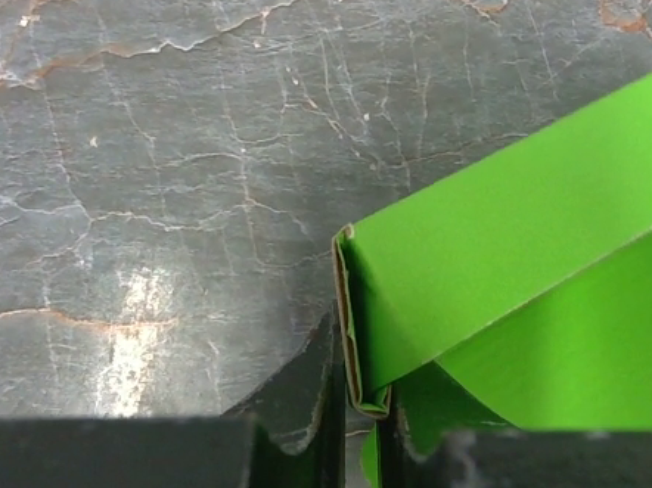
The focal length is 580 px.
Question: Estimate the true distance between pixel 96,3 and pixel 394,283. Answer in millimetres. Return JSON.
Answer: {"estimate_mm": 123}

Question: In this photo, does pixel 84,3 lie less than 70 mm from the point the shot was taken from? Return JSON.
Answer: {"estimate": false}

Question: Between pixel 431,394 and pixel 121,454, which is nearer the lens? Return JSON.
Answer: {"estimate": "pixel 121,454"}

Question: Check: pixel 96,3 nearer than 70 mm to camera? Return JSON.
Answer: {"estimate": false}

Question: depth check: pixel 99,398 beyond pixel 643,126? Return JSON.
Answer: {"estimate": true}

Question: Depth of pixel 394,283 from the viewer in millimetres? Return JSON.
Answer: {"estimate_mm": 95}

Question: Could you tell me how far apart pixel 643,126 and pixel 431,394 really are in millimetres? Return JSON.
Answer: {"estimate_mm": 56}

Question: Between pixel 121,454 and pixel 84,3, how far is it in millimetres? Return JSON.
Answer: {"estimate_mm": 159}

